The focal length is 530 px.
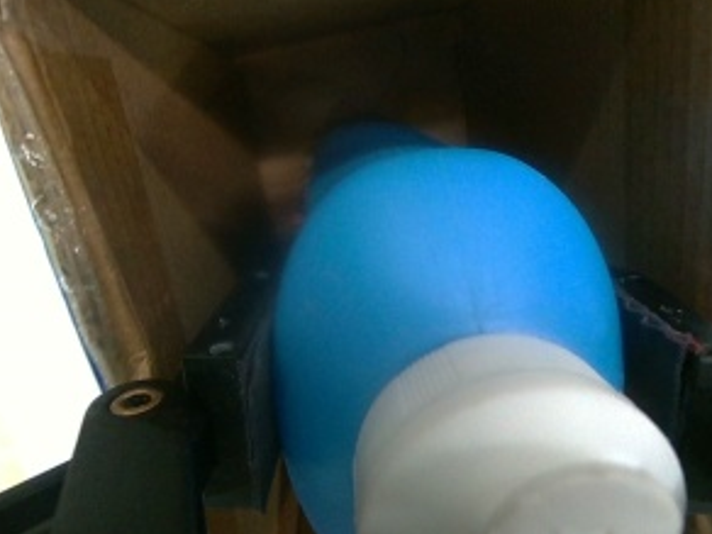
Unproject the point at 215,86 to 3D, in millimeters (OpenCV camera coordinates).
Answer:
(-44, -58, 171)

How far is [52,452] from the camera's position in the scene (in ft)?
0.929

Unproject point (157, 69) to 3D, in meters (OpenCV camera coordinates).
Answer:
(-0.042, -0.042, 0.115)

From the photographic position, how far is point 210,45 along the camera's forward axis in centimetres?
17.4

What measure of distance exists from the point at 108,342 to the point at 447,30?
0.191 meters

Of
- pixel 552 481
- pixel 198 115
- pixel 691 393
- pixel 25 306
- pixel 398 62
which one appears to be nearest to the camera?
pixel 552 481

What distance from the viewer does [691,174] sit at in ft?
0.273

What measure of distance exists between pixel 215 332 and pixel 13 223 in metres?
0.218

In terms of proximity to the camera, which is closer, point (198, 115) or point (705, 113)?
point (705, 113)

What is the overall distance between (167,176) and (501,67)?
11.3 cm

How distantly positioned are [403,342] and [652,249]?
44 mm

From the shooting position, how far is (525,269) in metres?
0.071

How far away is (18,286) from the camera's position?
255mm

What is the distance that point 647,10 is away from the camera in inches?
3.44

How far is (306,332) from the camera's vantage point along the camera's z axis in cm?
7.5

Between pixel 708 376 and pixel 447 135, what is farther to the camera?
pixel 447 135

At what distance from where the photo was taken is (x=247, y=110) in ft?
0.718

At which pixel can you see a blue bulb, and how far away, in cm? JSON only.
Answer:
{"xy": [447, 301], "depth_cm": 6.8}
